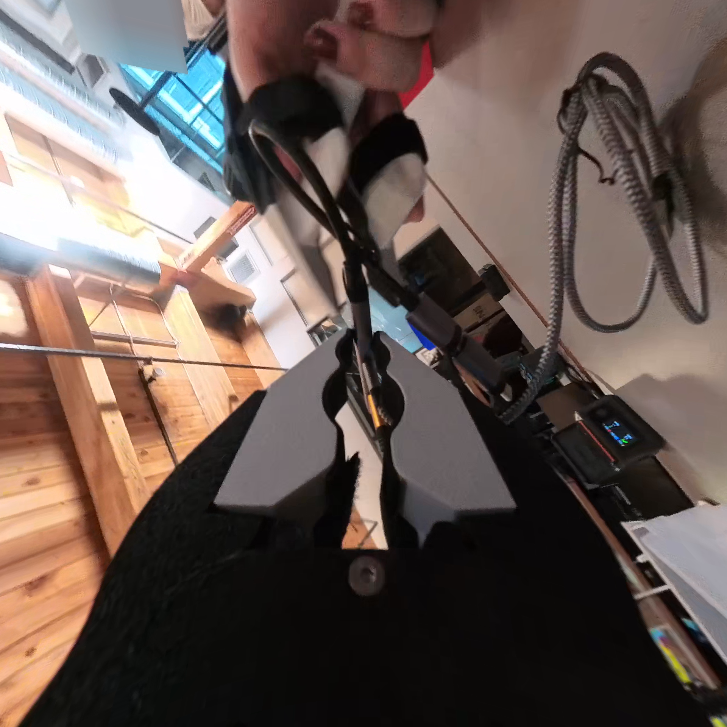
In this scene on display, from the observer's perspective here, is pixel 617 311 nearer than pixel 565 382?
Yes

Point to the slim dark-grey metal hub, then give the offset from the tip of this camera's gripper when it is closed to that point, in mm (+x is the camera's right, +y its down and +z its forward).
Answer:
(460,342), offset (42, 6, -21)

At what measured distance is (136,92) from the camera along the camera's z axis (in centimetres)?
441.4

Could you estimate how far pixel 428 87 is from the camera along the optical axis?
0.320 metres

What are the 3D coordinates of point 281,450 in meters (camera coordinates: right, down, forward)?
(-0.020, 0.022, 0.076)

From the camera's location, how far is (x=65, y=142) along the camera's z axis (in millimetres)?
3465

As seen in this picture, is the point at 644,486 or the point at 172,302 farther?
the point at 172,302

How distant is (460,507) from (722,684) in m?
2.286

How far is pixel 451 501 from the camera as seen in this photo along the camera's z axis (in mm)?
64

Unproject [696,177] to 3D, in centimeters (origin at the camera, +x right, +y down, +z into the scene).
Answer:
(15.2, -8.5, 13.9)

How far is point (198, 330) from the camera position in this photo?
11.730 ft

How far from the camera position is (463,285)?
12.917 feet

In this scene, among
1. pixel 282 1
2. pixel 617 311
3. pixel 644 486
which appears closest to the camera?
pixel 282 1

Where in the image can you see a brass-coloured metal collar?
(376, 414)

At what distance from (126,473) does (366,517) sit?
2907mm

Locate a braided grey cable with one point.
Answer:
[539, 373]

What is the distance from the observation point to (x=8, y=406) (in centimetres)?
207.2

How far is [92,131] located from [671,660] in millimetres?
7317

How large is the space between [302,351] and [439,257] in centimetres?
234.5

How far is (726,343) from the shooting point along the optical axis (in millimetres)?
182
